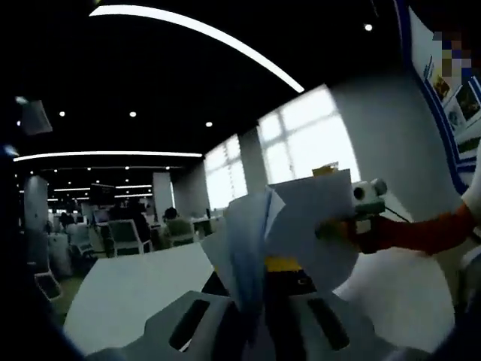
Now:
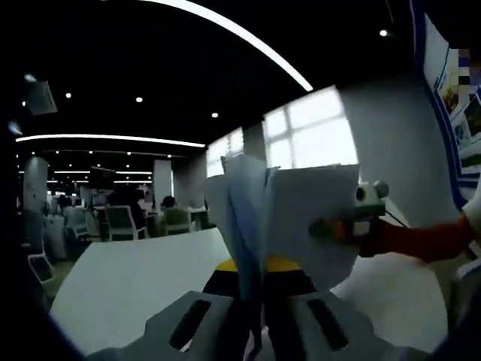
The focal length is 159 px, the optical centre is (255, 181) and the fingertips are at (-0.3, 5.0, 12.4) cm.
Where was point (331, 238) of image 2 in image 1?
[336, 238]
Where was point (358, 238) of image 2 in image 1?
[359, 236]
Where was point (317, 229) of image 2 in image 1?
[322, 232]
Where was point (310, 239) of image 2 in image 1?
[316, 241]
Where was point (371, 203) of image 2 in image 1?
[371, 201]
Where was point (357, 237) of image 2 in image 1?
[359, 235]
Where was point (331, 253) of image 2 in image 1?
[335, 252]
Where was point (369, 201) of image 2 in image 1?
[368, 200]
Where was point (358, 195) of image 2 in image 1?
[356, 195]
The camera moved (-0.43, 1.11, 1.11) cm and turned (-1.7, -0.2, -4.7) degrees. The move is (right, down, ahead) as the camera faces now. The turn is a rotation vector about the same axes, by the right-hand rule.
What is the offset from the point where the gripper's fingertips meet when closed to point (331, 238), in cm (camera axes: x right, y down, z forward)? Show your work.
Same point in image 1: (336, 238)
Lens distortion: too large to triangulate
Estimated depth ~ 21.3 cm
Right of the camera ~ 11.8 cm
Down from the camera ~ 8.8 cm
Offset = (right, down, depth) - fingertips = (11.8, 8.8, 21.3) - (-0.3, 5.0, 12.4) = (12.1, 3.8, 8.9) cm
Between the fingers? no
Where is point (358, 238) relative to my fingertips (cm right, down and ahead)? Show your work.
Same point in image 1: (359, 236)
Lens distortion: too large to triangulate
Estimated depth ~ 21.6 cm
Right of the camera ~ 17.5 cm
Down from the camera ~ 9.7 cm
Offset = (right, down, depth) - fingertips = (17.5, 9.7, 21.6) - (-0.3, 5.0, 12.4) = (17.8, 4.7, 9.2) cm
Between the fingers? no
